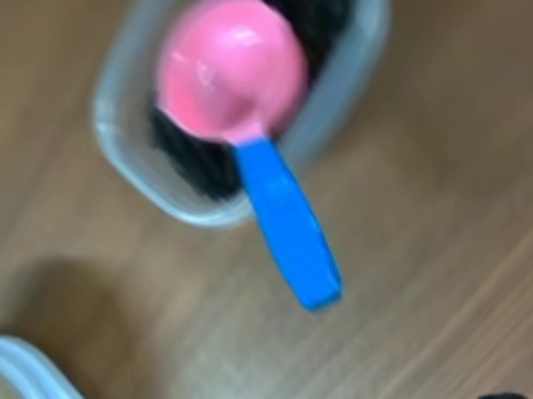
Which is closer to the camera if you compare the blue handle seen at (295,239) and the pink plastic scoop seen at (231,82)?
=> The blue handle
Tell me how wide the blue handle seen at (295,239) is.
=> 0.9 in
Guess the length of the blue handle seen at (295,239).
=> 3.1 in
